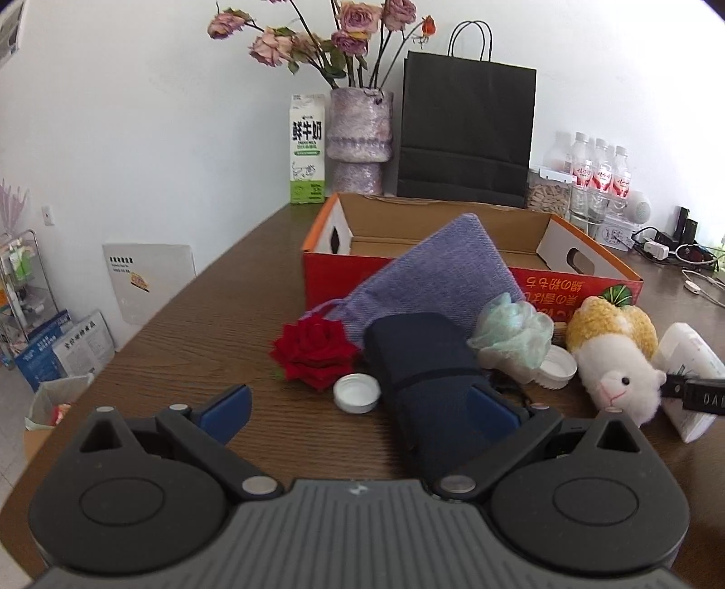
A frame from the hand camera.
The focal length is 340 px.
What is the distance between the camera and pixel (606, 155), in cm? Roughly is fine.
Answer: Looks like 58 centimeters.
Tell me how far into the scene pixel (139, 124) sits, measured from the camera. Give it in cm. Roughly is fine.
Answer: Roughly 72 centimeters.
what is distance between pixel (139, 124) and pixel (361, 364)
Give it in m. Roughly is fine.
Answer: Around 0.97 meters.
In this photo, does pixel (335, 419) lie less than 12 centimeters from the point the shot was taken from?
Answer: No
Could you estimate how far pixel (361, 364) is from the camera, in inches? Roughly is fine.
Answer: Around 10 inches.
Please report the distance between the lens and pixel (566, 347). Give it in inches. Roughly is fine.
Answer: Pixel (566, 347) sits about 10 inches away.
